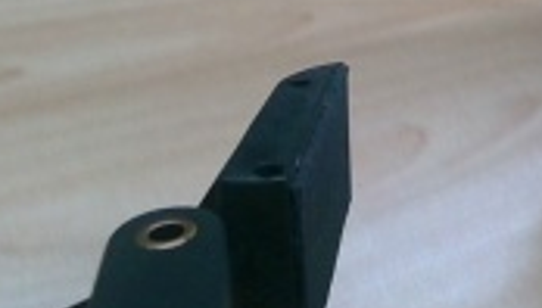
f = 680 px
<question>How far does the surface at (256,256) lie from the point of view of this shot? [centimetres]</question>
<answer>7.9</answer>
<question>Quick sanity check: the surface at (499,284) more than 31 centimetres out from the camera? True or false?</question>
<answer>False.</answer>
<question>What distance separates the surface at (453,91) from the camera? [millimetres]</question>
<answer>241</answer>
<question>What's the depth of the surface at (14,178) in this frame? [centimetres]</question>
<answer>21.5</answer>
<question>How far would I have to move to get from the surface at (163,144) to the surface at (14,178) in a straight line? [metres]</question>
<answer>0.041</answer>
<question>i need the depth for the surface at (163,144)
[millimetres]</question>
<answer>224</answer>
